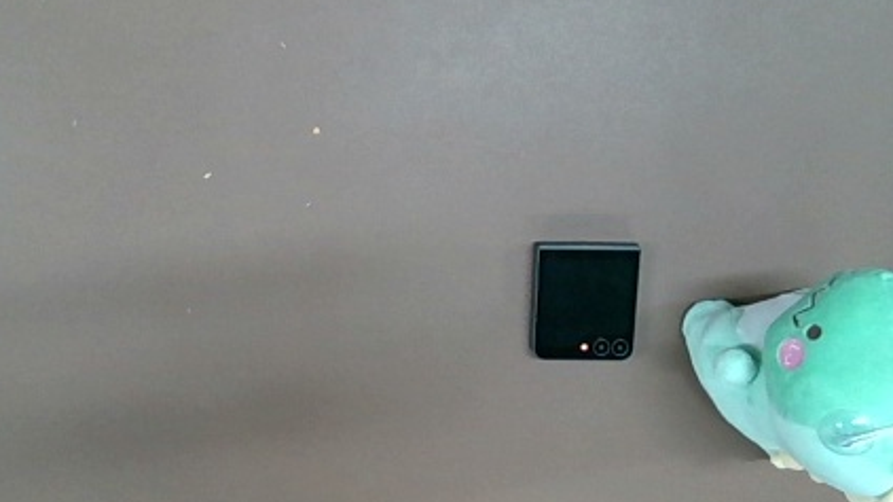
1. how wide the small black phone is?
Roughly 0.073 metres.
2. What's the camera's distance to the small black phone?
It's roughly 0.576 metres from the lens.
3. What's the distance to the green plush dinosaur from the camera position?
Estimated at 0.424 metres.
